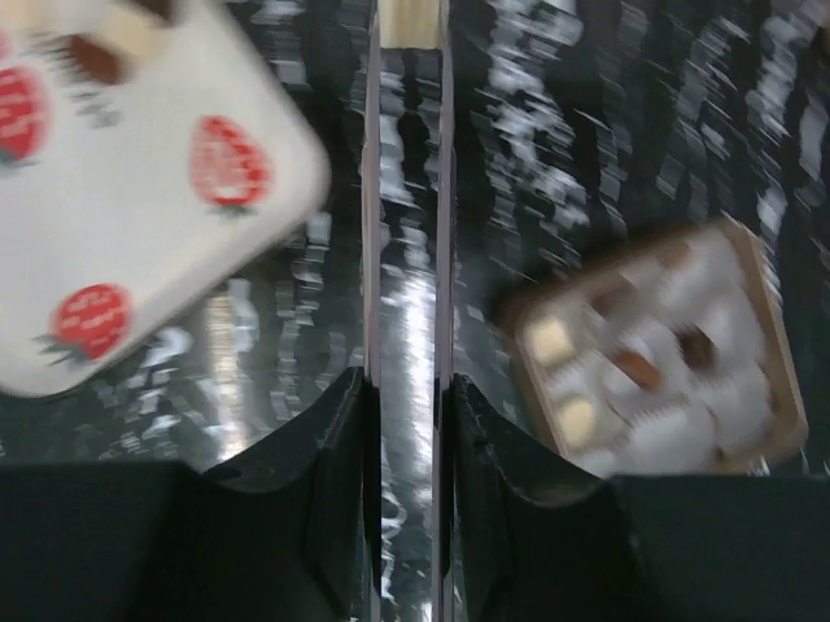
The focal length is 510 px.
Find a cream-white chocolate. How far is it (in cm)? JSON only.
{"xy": [549, 340], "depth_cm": 37.3}
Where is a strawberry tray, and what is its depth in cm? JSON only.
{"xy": [151, 182], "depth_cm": 32.5}
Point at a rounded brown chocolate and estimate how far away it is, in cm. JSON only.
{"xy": [99, 61], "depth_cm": 30.8}
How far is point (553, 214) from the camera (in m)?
0.382
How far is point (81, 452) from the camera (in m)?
0.344
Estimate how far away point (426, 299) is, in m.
0.373
